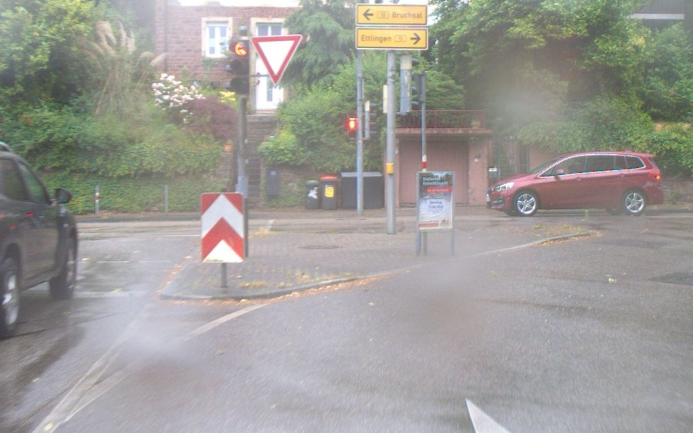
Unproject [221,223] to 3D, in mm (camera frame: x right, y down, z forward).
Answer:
(-1428, 75, 11559)

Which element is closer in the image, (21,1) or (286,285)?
(286,285)

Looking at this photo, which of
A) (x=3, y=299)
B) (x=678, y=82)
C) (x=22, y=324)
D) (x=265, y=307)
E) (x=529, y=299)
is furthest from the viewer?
(x=678, y=82)

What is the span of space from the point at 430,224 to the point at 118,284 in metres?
5.79

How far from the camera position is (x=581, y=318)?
966 cm

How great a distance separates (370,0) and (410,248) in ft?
18.7

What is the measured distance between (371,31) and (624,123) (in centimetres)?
1631

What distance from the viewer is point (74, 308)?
11068 mm

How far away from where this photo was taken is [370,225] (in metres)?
11.6

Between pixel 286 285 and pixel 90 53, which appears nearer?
pixel 286 285

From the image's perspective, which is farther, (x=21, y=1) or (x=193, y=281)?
(x=21, y=1)

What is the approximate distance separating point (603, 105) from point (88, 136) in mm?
16922

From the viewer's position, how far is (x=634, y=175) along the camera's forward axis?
25.6 m

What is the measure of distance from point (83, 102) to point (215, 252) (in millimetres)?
24500

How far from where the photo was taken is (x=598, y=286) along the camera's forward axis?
1194 cm

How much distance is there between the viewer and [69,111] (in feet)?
114

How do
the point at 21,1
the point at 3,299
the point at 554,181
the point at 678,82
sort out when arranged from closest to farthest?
the point at 3,299, the point at 554,181, the point at 21,1, the point at 678,82

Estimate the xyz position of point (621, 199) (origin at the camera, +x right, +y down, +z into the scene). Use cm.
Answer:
(701, -40, 2555)

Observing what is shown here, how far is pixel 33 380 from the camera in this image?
698cm

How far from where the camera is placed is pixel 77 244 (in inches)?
444

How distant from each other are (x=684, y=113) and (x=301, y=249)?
2920 centimetres

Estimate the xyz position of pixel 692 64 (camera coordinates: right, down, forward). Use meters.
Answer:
(13.04, -5.45, 37.58)

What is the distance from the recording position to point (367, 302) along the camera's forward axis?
10700 millimetres
